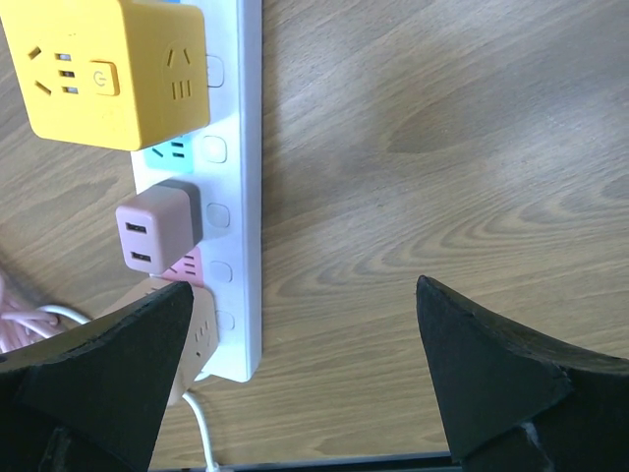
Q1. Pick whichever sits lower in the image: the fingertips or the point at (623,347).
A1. The point at (623,347)

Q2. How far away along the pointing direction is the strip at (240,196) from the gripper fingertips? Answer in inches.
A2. About 3.4 inches

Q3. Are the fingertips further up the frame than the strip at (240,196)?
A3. No

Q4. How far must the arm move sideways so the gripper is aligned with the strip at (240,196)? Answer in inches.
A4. Left 1.6 inches

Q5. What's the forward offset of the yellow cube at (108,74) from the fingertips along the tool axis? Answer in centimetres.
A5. About 6.5 centimetres

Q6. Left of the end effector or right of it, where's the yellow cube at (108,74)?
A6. Left

